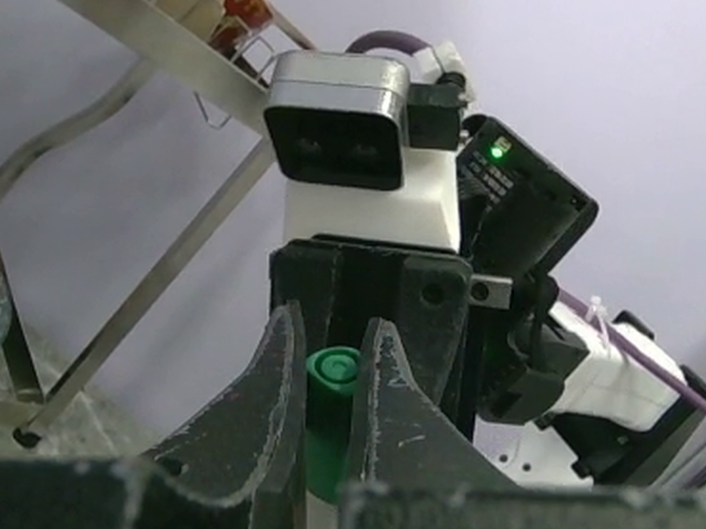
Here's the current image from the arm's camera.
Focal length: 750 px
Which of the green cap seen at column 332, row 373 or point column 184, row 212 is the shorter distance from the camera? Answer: the green cap seen at column 332, row 373
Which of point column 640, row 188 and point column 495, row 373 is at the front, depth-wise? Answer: point column 495, row 373
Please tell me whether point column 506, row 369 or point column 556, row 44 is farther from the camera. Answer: point column 556, row 44
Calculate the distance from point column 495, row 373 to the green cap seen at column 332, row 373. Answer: 25.0 centimetres
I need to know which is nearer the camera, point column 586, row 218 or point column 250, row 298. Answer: point column 586, row 218
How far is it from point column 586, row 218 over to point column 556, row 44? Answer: 50.8 centimetres
